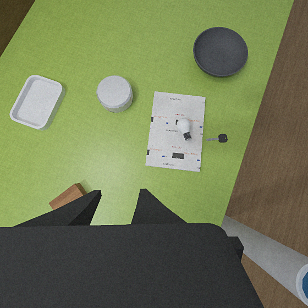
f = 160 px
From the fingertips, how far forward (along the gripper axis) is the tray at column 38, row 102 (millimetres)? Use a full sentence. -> The gripper's remaining advance to be level with the tray at column 38, row 102 is 324 millimetres.
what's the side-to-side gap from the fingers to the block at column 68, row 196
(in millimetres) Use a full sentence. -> Relative to the jaws, the side-to-side position of the block at column 68, row 196 is 165 millimetres left.
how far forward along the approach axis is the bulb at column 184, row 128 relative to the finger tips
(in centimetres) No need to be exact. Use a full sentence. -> The bulb at column 184, row 128 lies ahead of the gripper tips, along the gripper axis, by 26 centimetres.
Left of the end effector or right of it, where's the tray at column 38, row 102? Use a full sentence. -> The lateral correction needed for the tray at column 38, row 102 is to the left.
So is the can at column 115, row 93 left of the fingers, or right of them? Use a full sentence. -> Measured against the claw, the can at column 115, row 93 lies left.
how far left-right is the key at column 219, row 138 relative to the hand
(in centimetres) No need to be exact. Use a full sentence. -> The horizontal offset in the image from the tool tip to the key at column 219, row 138 is 19 centimetres right.
